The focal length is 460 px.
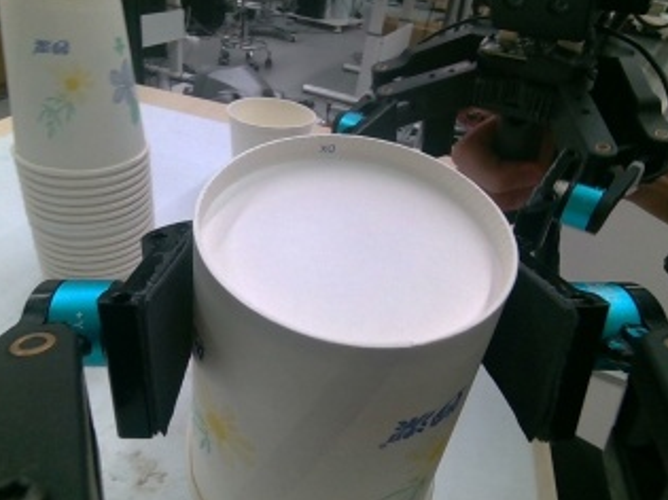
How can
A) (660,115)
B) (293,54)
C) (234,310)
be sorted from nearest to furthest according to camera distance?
(234,310) → (660,115) → (293,54)

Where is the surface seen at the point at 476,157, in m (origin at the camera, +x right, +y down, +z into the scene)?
(0.076, -0.050, 0.259)

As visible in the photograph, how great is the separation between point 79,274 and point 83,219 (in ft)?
0.127

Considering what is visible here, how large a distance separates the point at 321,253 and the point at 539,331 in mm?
39

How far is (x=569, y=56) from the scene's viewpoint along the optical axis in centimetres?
20.5

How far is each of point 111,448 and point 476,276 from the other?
20.2 cm

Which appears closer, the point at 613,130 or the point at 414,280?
the point at 414,280

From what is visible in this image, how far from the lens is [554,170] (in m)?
0.175

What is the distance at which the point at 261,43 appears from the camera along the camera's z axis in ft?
11.177

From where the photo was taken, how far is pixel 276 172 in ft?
0.284

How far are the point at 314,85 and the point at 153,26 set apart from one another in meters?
1.005

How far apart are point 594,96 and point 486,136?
0.056 m

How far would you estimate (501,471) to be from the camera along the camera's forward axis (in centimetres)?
23.8

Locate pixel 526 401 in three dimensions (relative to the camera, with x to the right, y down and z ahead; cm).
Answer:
(3.3, 2.6, 8.2)

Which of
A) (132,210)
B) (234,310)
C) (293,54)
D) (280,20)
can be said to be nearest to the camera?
(234,310)

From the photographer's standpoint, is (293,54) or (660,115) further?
(293,54)

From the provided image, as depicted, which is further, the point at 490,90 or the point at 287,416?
the point at 490,90

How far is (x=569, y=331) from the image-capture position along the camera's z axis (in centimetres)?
7.4

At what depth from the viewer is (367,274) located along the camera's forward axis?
0.238ft

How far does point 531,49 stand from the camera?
211 millimetres

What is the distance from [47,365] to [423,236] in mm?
60

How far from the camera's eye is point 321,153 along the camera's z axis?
3.57 inches

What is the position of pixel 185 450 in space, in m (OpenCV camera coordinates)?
(-0.071, 0.095, 0.213)
